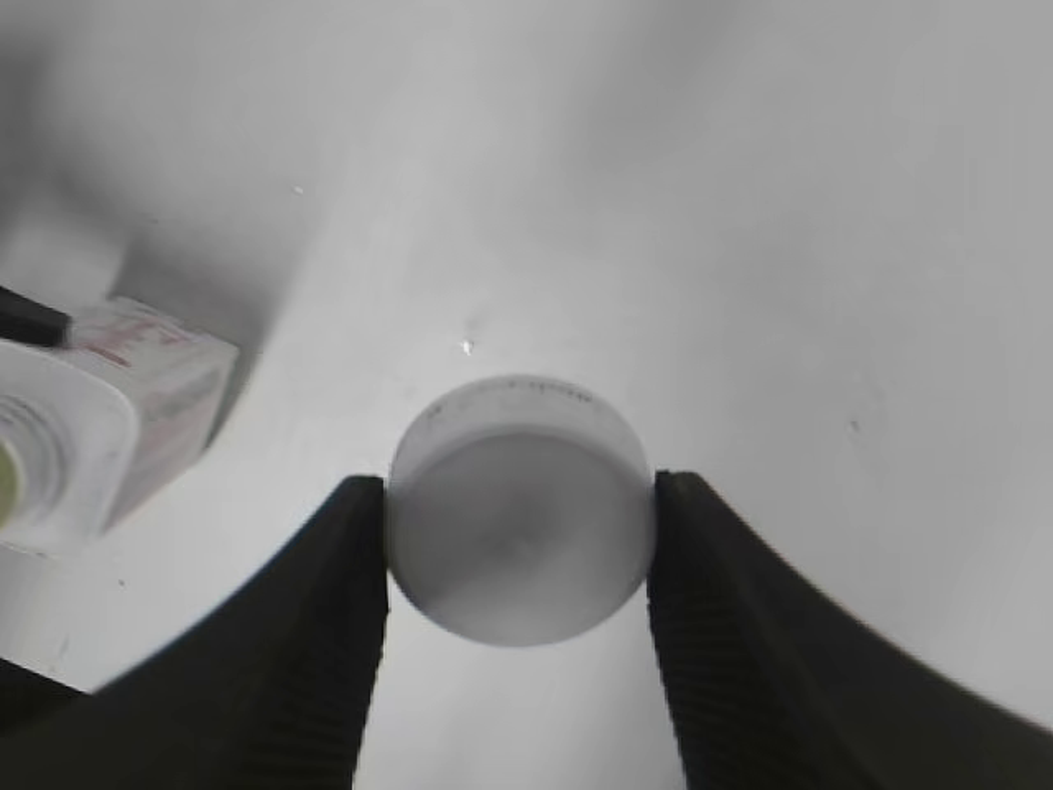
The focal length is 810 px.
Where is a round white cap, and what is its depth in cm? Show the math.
Position in the image: (519, 512)
Edge pixels: (385, 511), (654, 511)
Size in the image = 654 - 385 = 269 px
True size: about 3.7 cm
Distance from the camera = focal length * true size / size in the image = 810 * 3.7 / 269 = 11.1 cm
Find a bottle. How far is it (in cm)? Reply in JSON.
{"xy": [83, 435], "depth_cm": 21.6}
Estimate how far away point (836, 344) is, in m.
0.319
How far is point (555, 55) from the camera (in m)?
0.301
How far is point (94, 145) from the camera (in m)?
0.306
